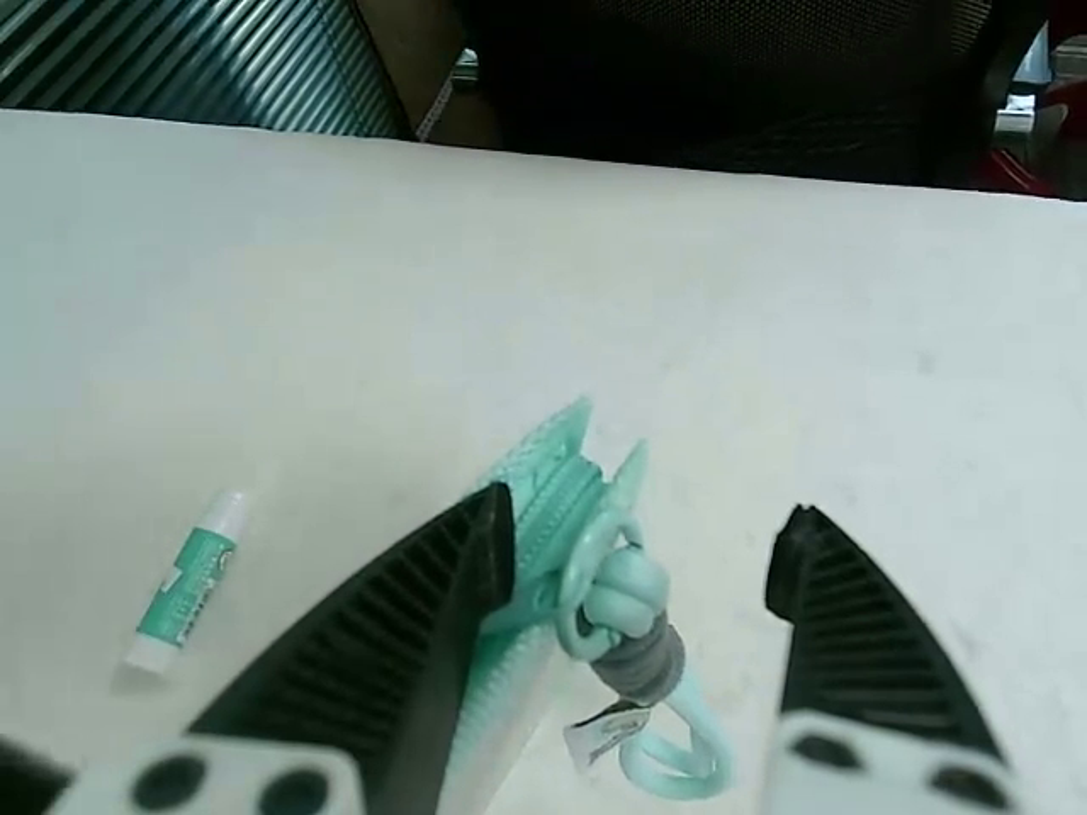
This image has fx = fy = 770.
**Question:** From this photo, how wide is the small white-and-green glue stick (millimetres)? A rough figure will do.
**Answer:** 18 mm

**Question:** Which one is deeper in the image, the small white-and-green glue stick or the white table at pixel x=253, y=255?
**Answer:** the white table

